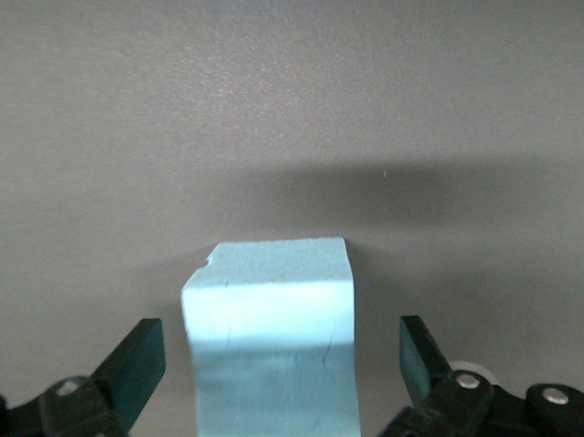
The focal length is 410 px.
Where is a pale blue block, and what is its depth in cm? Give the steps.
Pixel: (269, 306)
Edges: (189, 344), (352, 337)
Span in the image = √((352 − 189)² + (344 − 337)²) = 163 px
True span ≈ 5.3 cm
Depth = focal length × true span ÷ span in the image = 410 × 5.3 ÷ 163 = 13.3 cm
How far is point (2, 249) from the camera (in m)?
0.19
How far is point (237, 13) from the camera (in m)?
0.17
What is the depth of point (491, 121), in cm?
17.7
